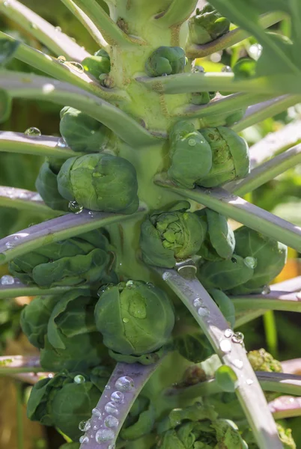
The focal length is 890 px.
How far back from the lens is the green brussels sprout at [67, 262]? roughly 37.8 centimeters
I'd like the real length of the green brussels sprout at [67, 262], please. roughly 4.5 centimeters
